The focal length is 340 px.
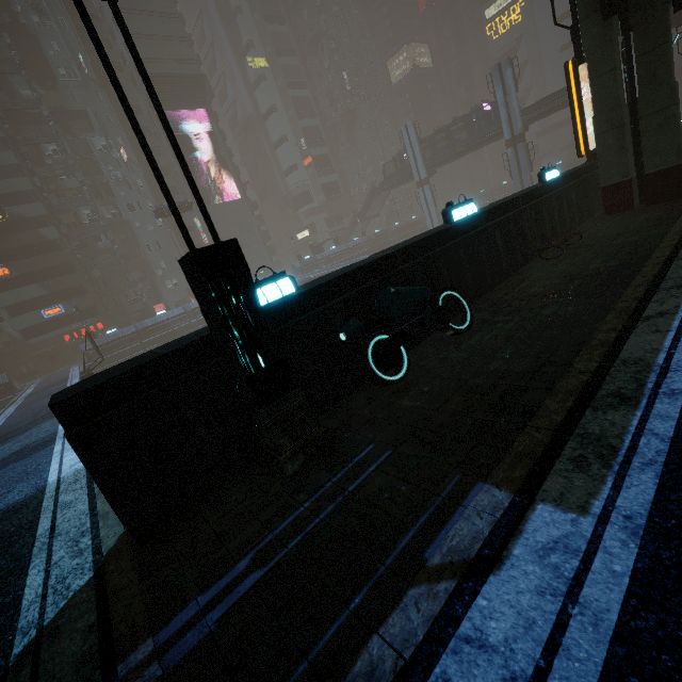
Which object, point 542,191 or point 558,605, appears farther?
point 542,191

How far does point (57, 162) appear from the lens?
4531 centimetres

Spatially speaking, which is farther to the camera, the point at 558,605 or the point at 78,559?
the point at 78,559

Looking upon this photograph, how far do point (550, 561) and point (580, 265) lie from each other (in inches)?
324

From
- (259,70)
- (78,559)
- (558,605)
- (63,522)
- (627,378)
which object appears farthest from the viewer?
(259,70)

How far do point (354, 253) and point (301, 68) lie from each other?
150ft

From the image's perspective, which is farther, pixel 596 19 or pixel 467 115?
pixel 467 115

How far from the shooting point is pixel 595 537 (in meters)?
2.44

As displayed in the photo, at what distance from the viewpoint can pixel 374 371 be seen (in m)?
5.50

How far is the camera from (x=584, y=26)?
1132 centimetres

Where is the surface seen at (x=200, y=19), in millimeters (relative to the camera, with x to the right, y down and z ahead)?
(-31745, -72784, 77250)

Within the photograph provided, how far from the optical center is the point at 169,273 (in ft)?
176

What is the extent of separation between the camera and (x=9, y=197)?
1596 inches

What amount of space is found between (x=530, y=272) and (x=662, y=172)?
698 cm

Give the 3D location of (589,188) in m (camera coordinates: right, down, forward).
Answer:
(9.97, -6.13, 13.66)

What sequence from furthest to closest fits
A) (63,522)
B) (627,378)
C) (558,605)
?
(63,522) > (627,378) > (558,605)

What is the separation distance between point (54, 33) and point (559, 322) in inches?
2761

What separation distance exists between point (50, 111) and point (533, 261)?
206 ft

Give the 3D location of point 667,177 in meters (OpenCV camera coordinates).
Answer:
(10.94, -5.48, 11.42)

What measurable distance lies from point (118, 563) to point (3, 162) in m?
56.8

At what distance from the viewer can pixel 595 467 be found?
2.98 m

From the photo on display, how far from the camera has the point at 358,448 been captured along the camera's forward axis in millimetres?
4484

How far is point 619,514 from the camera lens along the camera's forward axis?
2.53m
